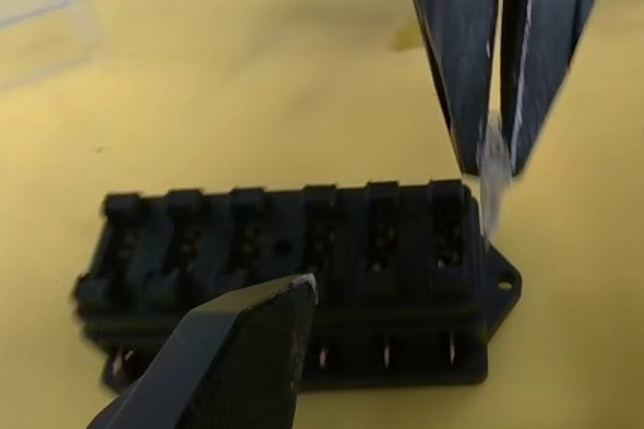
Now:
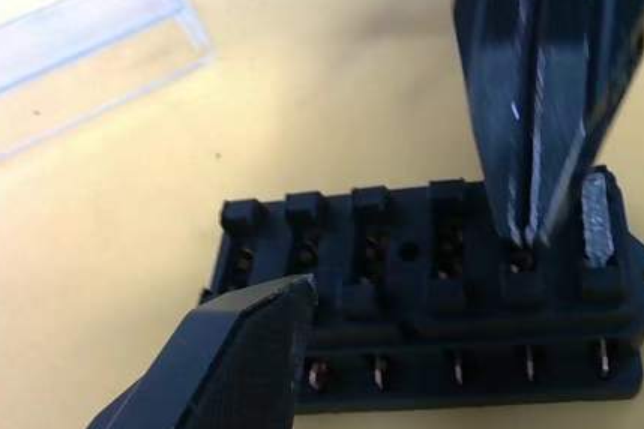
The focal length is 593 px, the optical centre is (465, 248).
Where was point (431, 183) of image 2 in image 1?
[306, 187]
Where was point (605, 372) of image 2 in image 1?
[452, 360]
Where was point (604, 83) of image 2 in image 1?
moved
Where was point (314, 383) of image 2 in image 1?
hidden
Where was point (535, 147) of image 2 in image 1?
moved
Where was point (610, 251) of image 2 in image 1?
[459, 254]
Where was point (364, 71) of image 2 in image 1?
[254, 79]
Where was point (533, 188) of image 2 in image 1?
moved
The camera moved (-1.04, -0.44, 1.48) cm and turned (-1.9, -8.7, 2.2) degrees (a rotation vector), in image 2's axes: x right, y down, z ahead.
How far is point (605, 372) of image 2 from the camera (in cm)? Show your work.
In image 1: (452, 360)
Lens distortion: small
With the camera's turn undone = (452, 360) rotated by (1.9, 8.7, -2.2) degrees = (546, 339)
Disparity in x = 546 − 605 = -59 px
Pixels from centre = 546 − 465 = 81 px
Depth = (focal length × move right − pixels from centre × move ahead) / disparity = (593 × (-1.04) − 81 × 1.48) / (-59) = (-616.72 − 119.88) / (-59) = -736.6 / (-59) = 12.5 cm
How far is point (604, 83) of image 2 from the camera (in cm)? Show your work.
In image 1: it moved, so can't triangulate
Depth ≈ 9.2 cm
